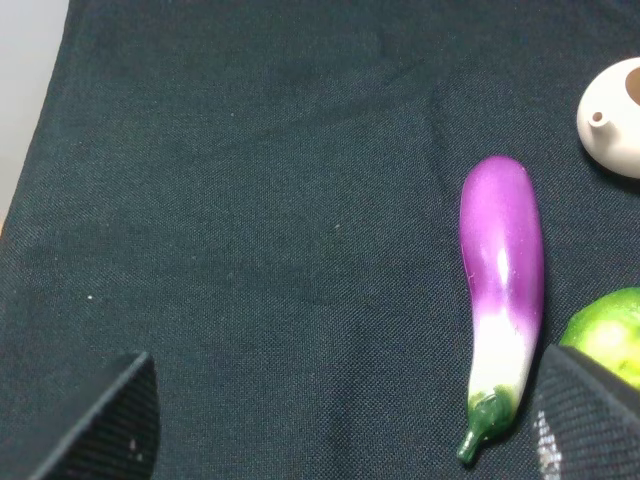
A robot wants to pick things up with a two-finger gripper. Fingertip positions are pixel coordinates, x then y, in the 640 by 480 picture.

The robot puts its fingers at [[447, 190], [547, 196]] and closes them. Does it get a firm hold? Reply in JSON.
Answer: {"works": false, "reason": "off_balance"}

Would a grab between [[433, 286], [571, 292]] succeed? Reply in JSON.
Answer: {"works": true}

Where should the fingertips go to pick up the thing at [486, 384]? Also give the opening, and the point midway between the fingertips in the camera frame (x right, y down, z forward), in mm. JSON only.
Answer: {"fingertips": [[446, 293], [557, 304]], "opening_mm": 67, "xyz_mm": [113, 38, 379]}

